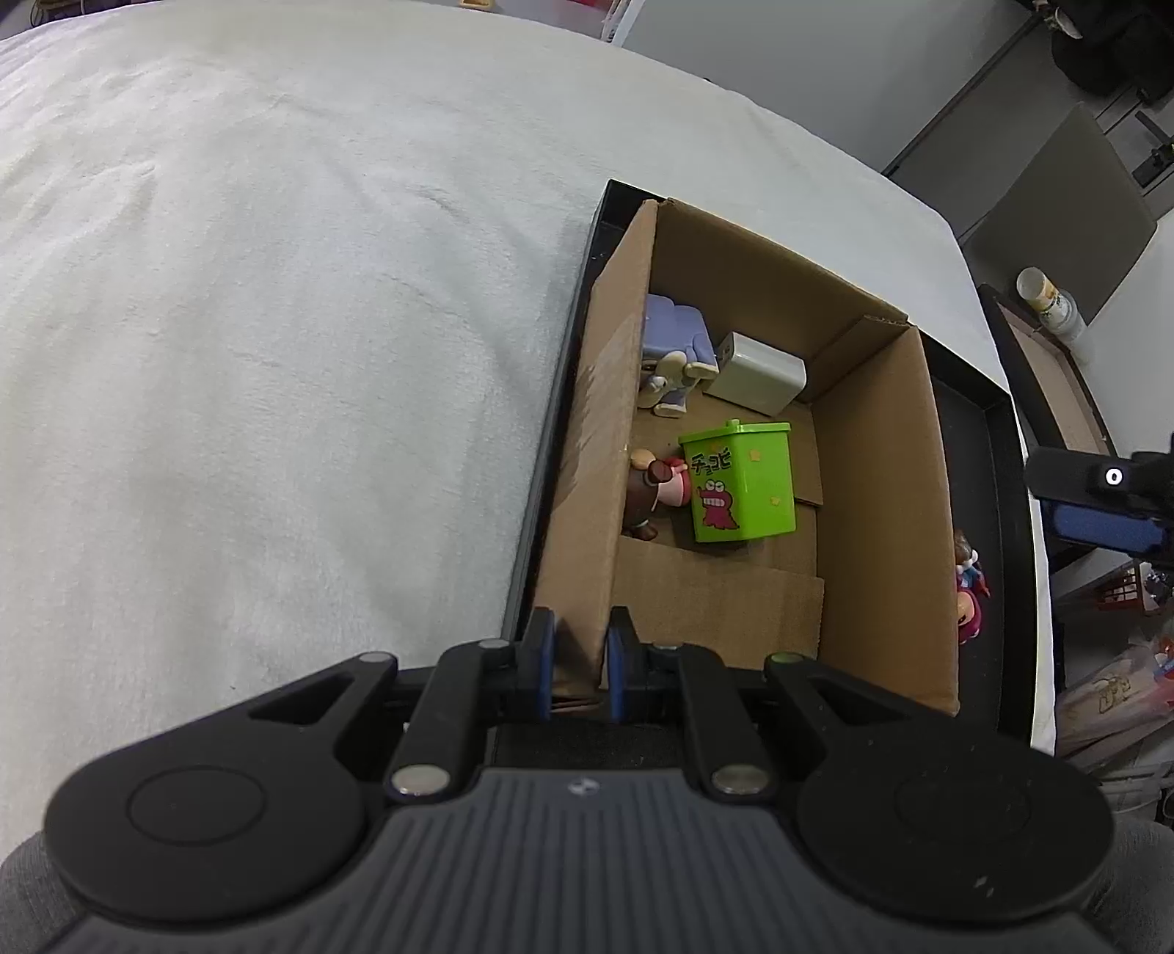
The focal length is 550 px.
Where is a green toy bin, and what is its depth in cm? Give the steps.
Position in the image: (742, 481)
Opposite edges: (732, 420), (752, 539)
Size in the image = √((752 - 732)² + (539 - 420)²) = 121 px
True size ≈ 5.0 cm
Distance from the camera = focal length × true size / size in the image = 550 × 5.0 / 121 = 22.7 cm
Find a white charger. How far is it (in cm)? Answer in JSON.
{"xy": [760, 371], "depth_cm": 26.3}
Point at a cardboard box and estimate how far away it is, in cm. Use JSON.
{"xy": [874, 529], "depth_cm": 23.7}
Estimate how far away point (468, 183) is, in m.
0.307
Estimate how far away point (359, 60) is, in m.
0.333
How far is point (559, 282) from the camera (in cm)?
29.6
